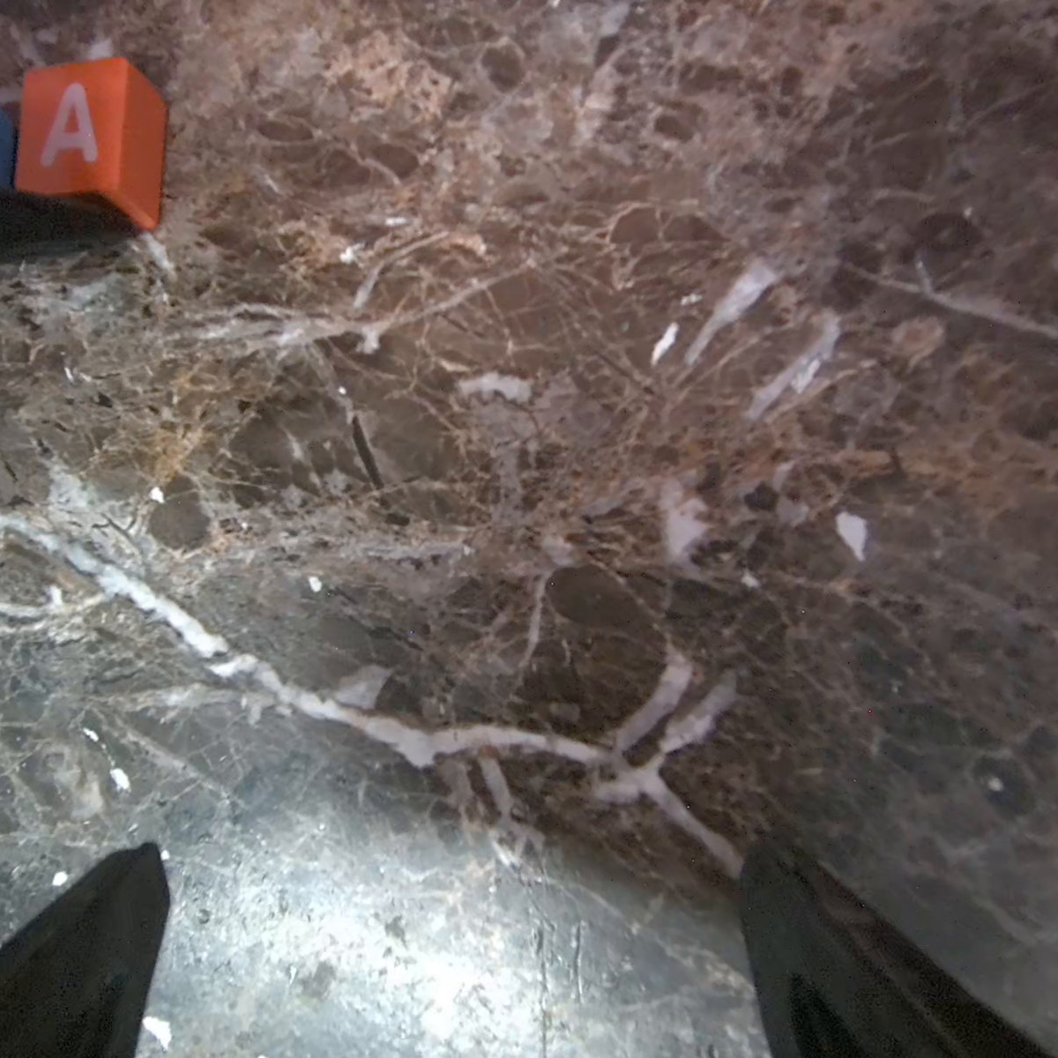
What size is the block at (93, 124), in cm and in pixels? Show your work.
Real size ≈ 3.0 cm
Edge pixels: (87, 195), (100, 60)
Size in the image = √((100 - 87)² + (195 - 60)²) = 136 px
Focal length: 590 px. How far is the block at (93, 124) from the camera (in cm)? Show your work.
Distance = focal length · real size / size in the image = 590 · 3.0 / 136 = 13.0 cm
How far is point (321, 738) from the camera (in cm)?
13.5
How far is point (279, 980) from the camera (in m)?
0.134
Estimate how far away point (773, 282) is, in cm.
11.9
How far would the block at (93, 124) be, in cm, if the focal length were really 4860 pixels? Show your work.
Distance = focal length · real size / size in the image = 4860 · 3.0 / 136 = 107.2 cm
